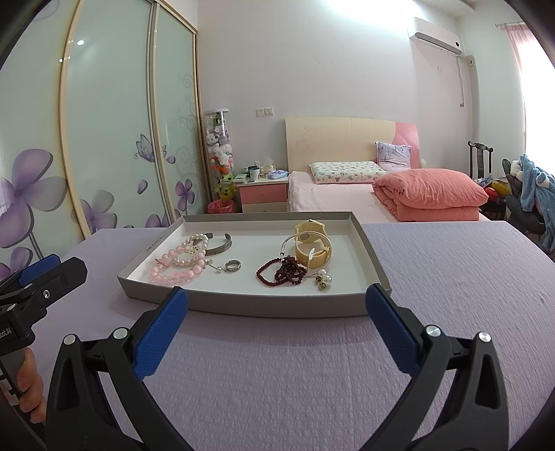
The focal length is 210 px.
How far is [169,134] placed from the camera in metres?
1.442

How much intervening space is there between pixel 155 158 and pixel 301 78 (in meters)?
1.590

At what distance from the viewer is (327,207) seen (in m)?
1.295

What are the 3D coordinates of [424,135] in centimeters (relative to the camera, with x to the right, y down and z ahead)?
(173.7, -106.3, 192.2)

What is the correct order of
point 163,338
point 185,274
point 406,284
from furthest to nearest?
point 185,274, point 406,284, point 163,338

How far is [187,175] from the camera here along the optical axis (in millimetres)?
1792

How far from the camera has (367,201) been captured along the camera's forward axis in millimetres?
1349

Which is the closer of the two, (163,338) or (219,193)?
(163,338)

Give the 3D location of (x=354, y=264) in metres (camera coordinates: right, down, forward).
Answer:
(0.107, 0.054, 0.277)

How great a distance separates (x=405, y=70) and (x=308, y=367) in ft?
9.207

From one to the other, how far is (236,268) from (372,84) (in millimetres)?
2414

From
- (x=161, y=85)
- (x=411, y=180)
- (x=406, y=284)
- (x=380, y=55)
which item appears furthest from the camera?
(x=380, y=55)

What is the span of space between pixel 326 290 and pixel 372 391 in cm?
13.2

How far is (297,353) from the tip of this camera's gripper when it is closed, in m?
0.089

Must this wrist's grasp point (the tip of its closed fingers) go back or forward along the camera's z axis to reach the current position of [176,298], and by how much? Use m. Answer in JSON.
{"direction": "back", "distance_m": 0.035}

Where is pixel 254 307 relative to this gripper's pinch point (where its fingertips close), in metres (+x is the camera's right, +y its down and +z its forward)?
(-0.023, 0.044, 0.071)

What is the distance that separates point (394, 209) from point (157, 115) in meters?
1.702

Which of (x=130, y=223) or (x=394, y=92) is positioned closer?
(x=130, y=223)

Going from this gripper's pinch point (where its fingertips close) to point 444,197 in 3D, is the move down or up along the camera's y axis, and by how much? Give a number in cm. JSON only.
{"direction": "up", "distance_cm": 19.2}

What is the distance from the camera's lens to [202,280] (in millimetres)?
269

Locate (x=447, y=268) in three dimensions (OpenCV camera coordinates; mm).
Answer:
(254, 64, 238)

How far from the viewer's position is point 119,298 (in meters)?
0.230

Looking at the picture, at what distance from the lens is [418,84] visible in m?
1.674

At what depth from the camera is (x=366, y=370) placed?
0.458 feet

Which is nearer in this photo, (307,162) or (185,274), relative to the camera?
(185,274)

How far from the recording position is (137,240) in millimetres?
393

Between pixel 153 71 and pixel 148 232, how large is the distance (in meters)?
1.407
